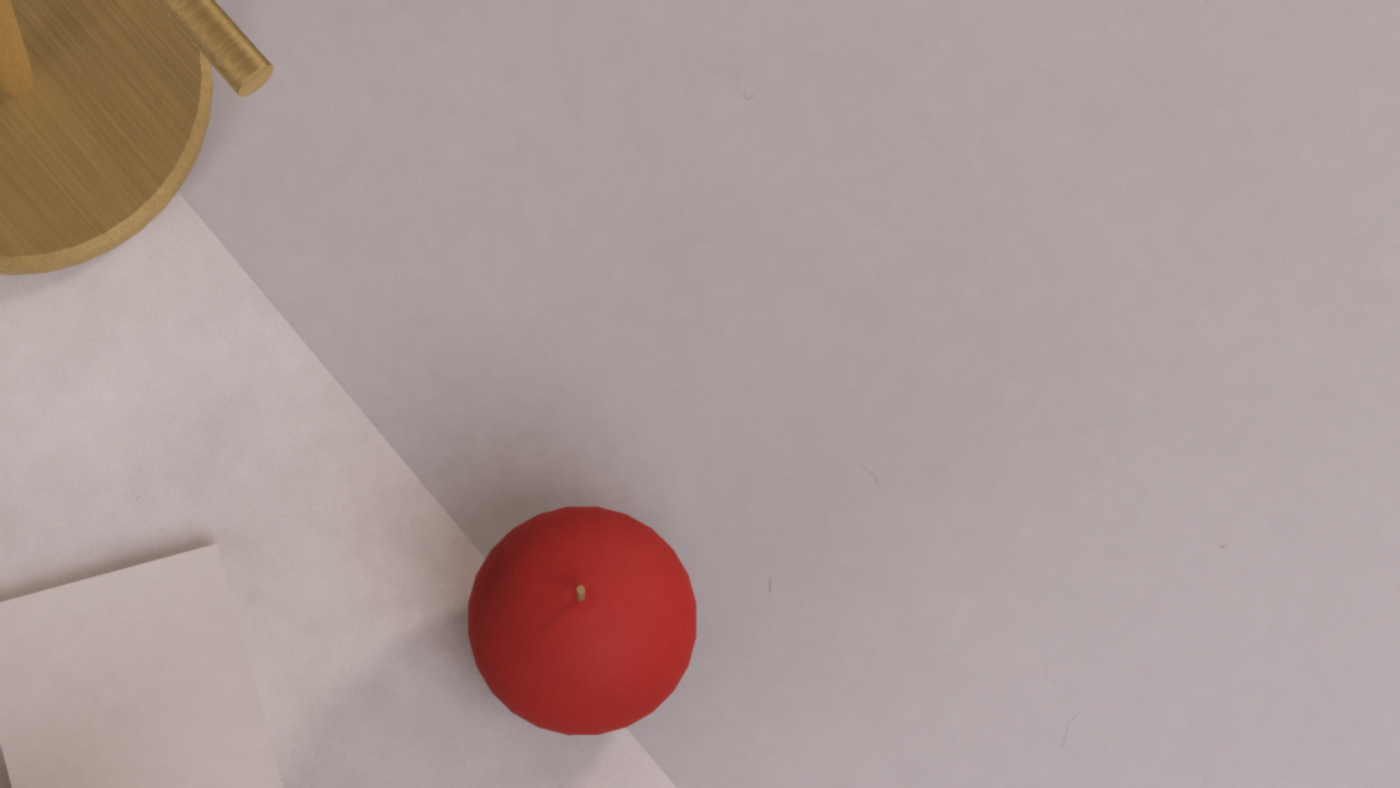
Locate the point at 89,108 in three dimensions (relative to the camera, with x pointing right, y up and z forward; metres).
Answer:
(-0.198, 0.093, 2.081)

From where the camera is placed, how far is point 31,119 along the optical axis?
208.0cm

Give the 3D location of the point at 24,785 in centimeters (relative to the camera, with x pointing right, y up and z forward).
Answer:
(-21.4, -12.4, 203.0)

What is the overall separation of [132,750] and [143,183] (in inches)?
7.32

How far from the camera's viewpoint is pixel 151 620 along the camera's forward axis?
2.044m

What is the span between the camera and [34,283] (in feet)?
6.827

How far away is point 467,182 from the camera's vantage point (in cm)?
209.1

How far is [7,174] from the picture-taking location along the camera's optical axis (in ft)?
6.810

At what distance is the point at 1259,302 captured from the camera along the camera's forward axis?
81.97 inches

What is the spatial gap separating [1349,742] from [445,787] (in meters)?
0.288

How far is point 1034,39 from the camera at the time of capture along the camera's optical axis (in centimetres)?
210.4

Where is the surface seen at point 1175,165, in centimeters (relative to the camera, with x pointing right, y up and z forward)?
(15.5, 7.5, 209.4)

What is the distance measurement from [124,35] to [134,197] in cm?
5.5

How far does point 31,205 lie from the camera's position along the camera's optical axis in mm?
2073

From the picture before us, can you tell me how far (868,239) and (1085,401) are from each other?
88 millimetres

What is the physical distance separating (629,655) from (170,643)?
0.156 metres

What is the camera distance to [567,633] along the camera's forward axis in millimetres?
1986

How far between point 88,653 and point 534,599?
15.4 cm
